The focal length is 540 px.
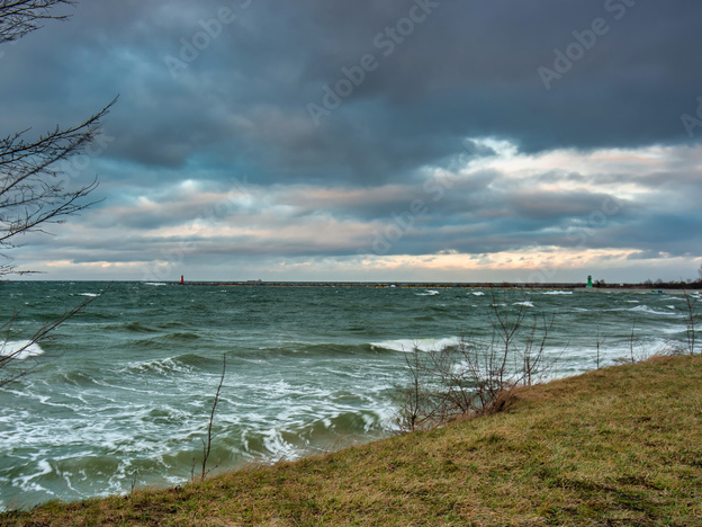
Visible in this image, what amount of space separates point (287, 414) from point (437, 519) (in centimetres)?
571

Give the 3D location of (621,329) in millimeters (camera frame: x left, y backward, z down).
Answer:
(-11559, -25047, 2811)

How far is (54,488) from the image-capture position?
5.89m

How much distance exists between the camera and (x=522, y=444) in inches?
215

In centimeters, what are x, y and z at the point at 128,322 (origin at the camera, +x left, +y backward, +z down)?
(1094, -2567, 290)

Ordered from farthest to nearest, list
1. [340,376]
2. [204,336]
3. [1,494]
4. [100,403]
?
[204,336] > [340,376] > [100,403] > [1,494]

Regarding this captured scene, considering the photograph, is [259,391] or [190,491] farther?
[259,391]

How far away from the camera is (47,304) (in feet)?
117

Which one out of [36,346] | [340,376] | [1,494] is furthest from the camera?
[36,346]

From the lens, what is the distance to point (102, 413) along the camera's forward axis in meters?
9.18

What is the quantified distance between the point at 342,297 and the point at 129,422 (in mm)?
51237

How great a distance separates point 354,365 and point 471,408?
22.3 feet

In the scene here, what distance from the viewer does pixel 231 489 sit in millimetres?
4553

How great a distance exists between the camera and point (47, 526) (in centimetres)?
371

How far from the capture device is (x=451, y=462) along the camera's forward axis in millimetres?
5035

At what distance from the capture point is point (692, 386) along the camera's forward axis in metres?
7.90

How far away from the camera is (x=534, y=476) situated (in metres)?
4.52

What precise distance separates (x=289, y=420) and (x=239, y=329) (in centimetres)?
1667

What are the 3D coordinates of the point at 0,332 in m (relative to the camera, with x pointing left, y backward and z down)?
(2.33, -3.40, 0.46)

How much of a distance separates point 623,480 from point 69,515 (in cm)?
418

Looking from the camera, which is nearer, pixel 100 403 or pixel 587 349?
pixel 100 403

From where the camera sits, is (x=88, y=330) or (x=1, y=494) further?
(x=88, y=330)

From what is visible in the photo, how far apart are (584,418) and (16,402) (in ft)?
30.9
